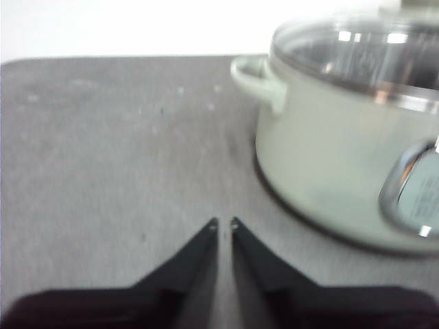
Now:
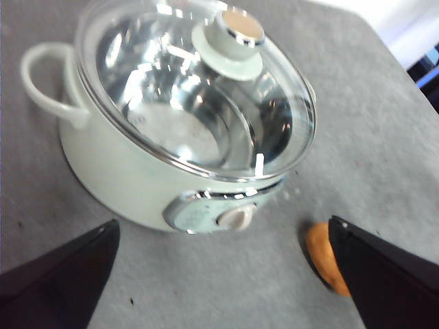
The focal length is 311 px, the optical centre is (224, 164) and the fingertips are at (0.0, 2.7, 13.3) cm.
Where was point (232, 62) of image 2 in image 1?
[435, 10]
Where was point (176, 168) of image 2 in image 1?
[393, 108]
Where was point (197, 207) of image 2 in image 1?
[431, 169]
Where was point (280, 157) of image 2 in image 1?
out of view
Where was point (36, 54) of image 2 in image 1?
[241, 62]
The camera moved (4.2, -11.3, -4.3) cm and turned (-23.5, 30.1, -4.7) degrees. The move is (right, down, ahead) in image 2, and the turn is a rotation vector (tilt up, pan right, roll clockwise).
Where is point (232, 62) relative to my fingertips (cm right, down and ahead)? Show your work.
Same point in image 1: (435, 10)
Lens distortion: small
With the camera's turn undone = (435, 10) rotated by (23.5, -30.1, 4.7) degrees = (291, -122)
Parallax in y = -122 - 62 = -184 px
Pixels from centre = -122 - 164 = -286 px
Depth = (focal length × move down - pixels from centre × move ahead) / parallax = (311 × (-11.3) - (-286) × (-4.3)) / (-184) = (-3514.3 - 1229.8) / (-184) = -4744.1 / (-184) = 25.8 cm
Right of the camera = (x - centre x) × depth / focal length = (232 - 224) × 25.8 / 311 = 0.7 cm
Down from the camera = (y - centre y) × depth / focal length = (62 - 164) × 25.8 / 311 = -8.5 cm
From the fingertips = (right, down, depth) - fingertips = (0.7, -8.5, 25.8) - (0.0, 2.7, 13.3) = (0.7, -11.2, 12.5) cm
If I closed now, would that point be between the fingertips? no
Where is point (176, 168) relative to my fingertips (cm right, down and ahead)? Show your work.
Same point in image 1: (393, 108)
Lens distortion: small
With the camera's turn undone = (393, 108) rotated by (23.5, -30.1, 4.7) degrees = (234, -18)
Parallax in y = -18 - 168 = -186 px
Pixels from centre = -18 - 164 = -182 px
Depth = (focal length × move down - pixels from centre × move ahead) / parallax = (311 × (-11.3) - (-182) × (-4.3)) / (-186) = (-3514.3 - 782.6) / (-186) = -4296.9 / (-186) = 23.1 cm
Right of the camera = (x - centre x) × depth / focal length = (176 - 224) × 23.1 / 311 = -3.6 cm
Down from the camera = (y - centre y) × depth / focal length = (168 - 164) × 23.1 / 311 = 0.3 cm
From the fingertips = (right, down, depth) - fingertips = (-3.6, 0.3, 23.1) - (0.0, 2.7, 13.3) = (-3.6, -2.4, 9.8) cm
If I closed now, would that point be between the fingertips? no
